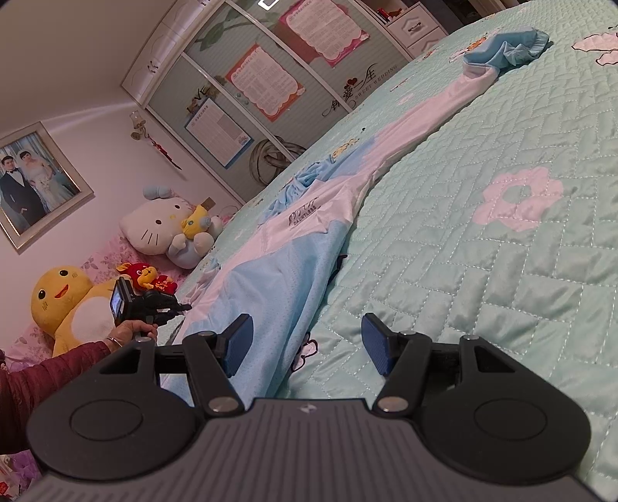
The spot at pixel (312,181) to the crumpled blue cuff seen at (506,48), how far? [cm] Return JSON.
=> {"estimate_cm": 43.9}
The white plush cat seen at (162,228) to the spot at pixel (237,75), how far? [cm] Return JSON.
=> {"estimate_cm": 151.4}
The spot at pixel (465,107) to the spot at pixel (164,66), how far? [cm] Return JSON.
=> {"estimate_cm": 279.4}
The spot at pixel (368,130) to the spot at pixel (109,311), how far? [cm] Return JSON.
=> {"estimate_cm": 109.8}
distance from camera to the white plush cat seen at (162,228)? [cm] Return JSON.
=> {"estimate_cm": 143.0}
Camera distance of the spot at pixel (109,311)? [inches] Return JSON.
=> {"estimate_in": 36.1}
